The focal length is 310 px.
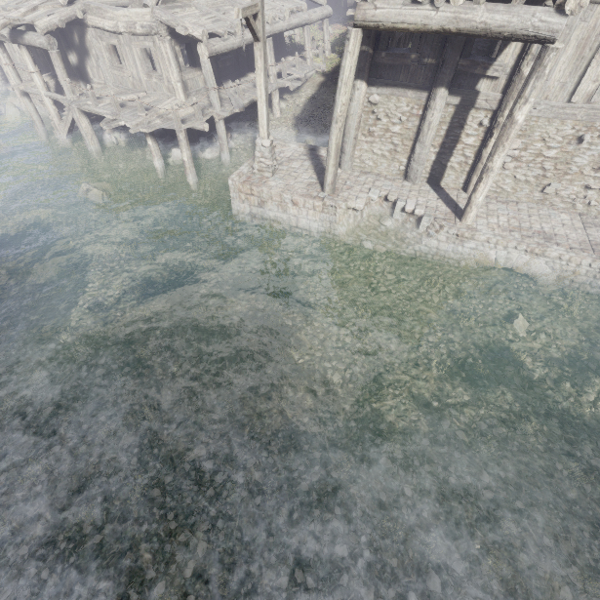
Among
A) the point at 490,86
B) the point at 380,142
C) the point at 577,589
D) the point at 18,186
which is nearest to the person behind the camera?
the point at 577,589

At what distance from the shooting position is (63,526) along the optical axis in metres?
5.63

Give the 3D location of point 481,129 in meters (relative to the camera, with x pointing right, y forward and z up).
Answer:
(5.87, 10.20, 5.51)

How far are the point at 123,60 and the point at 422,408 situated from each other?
1930 cm

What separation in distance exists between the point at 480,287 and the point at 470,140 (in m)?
4.96

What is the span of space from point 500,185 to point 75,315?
14.7m

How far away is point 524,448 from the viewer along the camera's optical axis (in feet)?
21.8

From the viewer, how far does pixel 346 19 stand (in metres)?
31.0

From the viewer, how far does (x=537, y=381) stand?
769cm

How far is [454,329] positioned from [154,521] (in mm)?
8363

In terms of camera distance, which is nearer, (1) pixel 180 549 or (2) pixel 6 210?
(1) pixel 180 549

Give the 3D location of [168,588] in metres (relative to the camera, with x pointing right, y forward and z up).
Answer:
(-2.16, 5.05, -4.74)

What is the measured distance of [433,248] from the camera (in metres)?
10.5

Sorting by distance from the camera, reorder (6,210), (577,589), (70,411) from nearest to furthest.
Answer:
1. (577,589)
2. (70,411)
3. (6,210)

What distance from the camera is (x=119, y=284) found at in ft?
33.3

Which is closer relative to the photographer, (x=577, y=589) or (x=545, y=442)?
(x=577, y=589)

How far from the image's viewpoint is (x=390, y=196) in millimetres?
11102

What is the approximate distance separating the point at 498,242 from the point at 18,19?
20891mm

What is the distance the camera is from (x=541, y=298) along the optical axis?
9498 millimetres

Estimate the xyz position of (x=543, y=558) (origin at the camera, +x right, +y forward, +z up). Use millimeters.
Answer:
(4242, 5368, -4503)

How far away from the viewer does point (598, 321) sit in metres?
8.88

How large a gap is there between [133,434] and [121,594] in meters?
2.70
